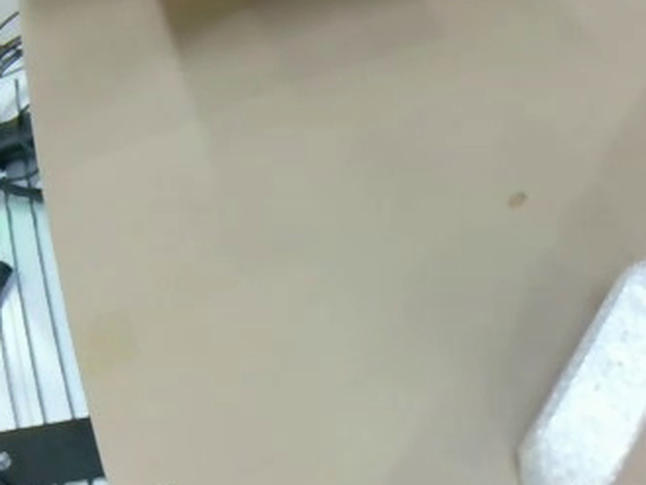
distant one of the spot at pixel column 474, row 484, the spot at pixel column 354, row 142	spot at pixel column 354, row 142
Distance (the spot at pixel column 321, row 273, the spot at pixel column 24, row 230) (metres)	0.390
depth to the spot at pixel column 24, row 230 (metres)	0.736
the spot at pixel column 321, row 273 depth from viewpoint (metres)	0.523
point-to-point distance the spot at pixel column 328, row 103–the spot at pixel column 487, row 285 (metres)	0.206
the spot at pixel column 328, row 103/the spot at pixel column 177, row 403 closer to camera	spot at pixel column 177, row 403
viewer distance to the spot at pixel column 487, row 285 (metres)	0.507
